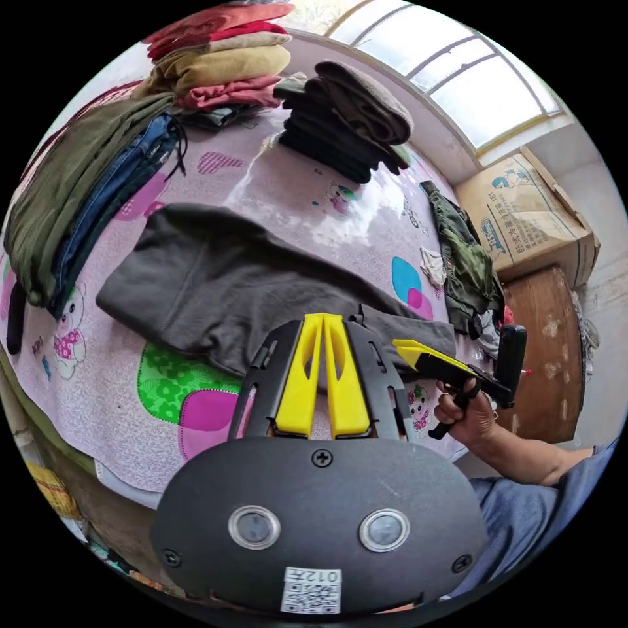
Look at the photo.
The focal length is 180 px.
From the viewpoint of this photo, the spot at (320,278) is 34.3 cm away.
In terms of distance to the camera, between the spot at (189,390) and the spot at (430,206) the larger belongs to the spot at (430,206).
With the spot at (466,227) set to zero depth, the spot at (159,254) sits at -53.1 cm.
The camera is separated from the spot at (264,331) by 27.2 cm.
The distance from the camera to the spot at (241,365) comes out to 24.8 cm.
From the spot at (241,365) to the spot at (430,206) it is 119.7 cm.
